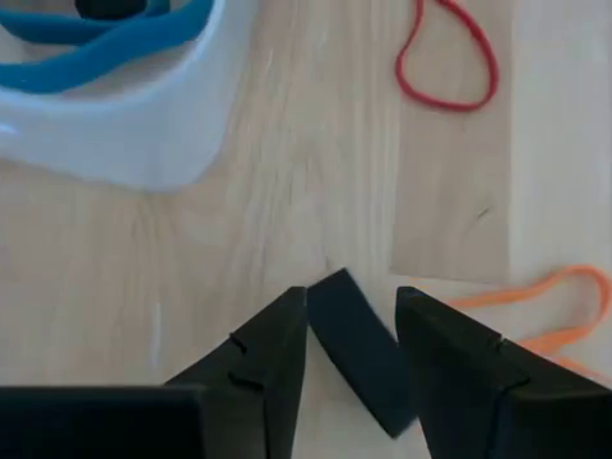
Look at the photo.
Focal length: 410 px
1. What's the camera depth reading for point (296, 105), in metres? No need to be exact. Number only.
0.16
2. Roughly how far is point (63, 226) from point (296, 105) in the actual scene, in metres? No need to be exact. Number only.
0.10
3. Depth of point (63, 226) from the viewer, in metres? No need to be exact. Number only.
0.14
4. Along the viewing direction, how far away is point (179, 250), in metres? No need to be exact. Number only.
0.15
